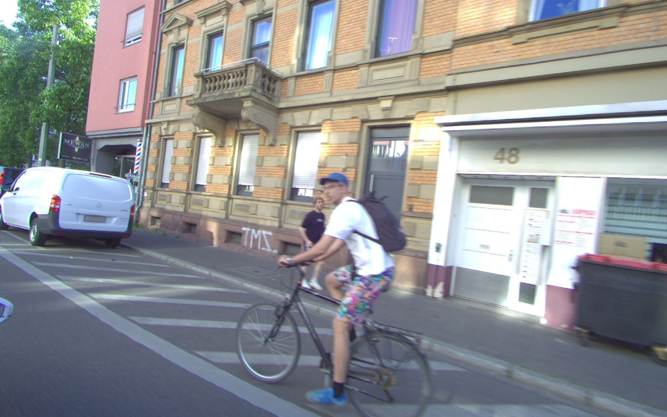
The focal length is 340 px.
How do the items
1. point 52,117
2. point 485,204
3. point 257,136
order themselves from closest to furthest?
point 485,204 < point 257,136 < point 52,117

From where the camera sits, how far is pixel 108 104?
1654cm

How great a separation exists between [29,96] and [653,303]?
33.6m

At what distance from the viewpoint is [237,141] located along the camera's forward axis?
11.5 meters

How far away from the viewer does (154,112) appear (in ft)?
47.6

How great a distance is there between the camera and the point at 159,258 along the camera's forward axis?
869 centimetres

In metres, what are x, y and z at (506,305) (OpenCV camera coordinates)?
(3.45, 1.71, 6.91)

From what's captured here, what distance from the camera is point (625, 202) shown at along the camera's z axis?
20.8 ft

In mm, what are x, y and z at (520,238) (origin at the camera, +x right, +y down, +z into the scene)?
(3705, 394, 6855)

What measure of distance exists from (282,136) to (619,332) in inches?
339

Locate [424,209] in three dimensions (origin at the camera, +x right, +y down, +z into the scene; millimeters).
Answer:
(1964, -176, 7507)

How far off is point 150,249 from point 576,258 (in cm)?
1008

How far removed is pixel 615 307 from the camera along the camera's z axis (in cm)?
490

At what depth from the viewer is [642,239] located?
5406mm

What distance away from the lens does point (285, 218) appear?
396 inches

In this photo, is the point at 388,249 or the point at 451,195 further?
the point at 451,195

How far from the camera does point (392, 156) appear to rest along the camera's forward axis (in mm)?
9980

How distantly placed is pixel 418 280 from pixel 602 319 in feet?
10.4

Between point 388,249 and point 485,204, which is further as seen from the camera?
point 485,204

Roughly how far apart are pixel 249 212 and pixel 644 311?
31.2 ft

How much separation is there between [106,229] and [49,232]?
3.78 feet

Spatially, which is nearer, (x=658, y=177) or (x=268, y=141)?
(x=658, y=177)

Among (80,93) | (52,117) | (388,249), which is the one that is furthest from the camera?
(80,93)
